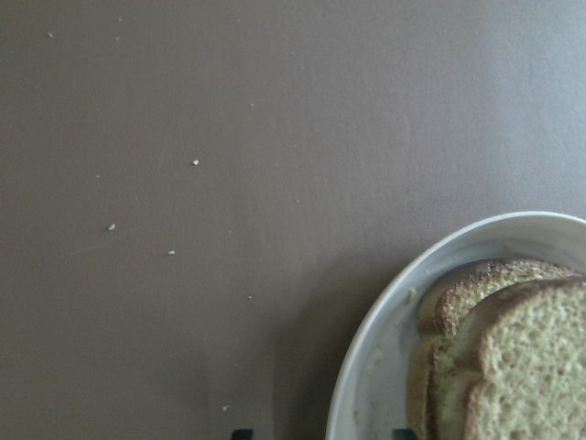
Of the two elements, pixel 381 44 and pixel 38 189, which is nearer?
pixel 38 189

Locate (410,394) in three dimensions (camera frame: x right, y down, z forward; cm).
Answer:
(5.0, 7.4, 18.4)

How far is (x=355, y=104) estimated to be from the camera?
19.8cm

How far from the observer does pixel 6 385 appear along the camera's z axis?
0.501 feet

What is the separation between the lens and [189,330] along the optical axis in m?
0.171

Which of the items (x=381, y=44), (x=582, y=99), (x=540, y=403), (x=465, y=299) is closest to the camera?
(x=540, y=403)

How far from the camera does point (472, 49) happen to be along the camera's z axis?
21.8 cm

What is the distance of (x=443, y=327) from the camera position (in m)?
0.177

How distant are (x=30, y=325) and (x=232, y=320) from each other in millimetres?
74

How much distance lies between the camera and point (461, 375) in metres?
0.155

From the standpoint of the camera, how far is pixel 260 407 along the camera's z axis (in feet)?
0.578

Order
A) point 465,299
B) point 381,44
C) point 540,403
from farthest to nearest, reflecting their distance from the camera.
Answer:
point 381,44 → point 465,299 → point 540,403

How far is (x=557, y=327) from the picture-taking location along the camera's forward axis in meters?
0.153

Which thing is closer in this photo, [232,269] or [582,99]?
[232,269]

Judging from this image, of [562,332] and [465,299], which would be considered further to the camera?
[465,299]

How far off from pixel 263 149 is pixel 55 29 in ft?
0.304

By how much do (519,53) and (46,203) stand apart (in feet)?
0.783

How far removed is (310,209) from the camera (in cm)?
18.8

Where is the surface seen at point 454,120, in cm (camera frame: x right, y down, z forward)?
(8.0, -5.1, 21.3)

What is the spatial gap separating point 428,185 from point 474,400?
99 mm

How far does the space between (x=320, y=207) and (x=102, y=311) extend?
9.8 centimetres

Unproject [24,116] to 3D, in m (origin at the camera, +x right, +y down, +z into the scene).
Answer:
(-0.101, -0.040, 0.160)
